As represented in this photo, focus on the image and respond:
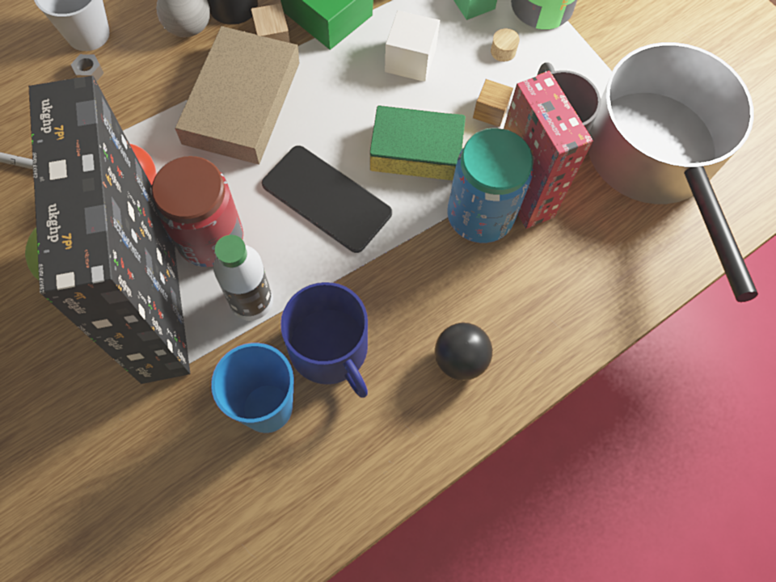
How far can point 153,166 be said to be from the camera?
892 mm

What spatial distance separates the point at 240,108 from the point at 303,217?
156 millimetres

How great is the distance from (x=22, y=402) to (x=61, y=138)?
13.58 inches

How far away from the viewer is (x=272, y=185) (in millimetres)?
924

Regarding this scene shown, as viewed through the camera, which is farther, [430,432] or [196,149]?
[196,149]

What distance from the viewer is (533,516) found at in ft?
4.534

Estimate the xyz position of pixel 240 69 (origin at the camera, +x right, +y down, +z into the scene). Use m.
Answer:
(-0.185, -0.278, 0.950)

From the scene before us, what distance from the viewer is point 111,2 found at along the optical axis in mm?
1031

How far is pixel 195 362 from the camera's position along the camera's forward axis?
33.49 inches

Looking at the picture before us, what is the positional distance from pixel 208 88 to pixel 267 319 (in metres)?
0.303

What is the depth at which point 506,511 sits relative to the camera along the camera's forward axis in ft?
4.540

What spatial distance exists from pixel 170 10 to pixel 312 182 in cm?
28.7

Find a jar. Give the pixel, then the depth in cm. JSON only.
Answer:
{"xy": [195, 208], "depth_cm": 78.0}

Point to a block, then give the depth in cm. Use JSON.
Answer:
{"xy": [411, 45], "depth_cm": 94.7}

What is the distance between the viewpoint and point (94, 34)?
0.976 metres

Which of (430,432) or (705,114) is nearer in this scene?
(430,432)

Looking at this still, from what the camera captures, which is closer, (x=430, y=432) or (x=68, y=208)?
(x=68, y=208)

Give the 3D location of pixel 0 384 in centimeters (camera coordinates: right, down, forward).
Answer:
(-42.7, 10.3, 83.6)

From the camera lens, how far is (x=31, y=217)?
2.989 feet
